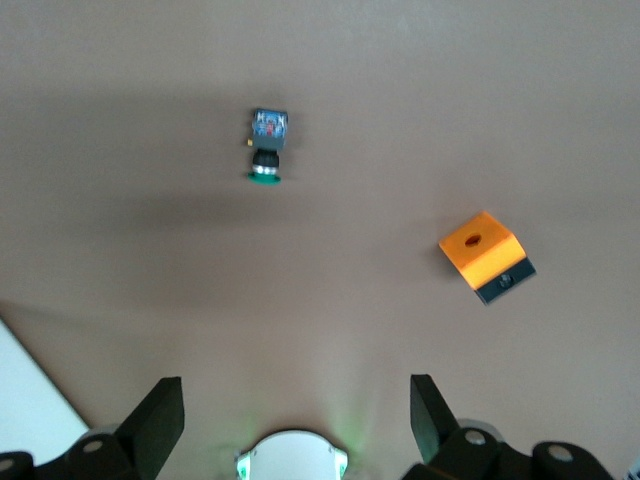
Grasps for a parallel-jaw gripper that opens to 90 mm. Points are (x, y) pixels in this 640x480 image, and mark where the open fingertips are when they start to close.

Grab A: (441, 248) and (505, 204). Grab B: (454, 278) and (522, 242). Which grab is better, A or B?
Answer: B

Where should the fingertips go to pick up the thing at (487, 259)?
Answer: [[456, 281], [520, 239]]

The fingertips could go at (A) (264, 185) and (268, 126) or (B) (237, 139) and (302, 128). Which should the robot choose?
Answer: B

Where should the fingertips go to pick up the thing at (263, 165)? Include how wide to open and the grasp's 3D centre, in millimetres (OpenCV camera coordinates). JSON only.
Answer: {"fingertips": [[243, 141], [293, 148]], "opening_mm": 56, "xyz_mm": [-59, -107, 429]}

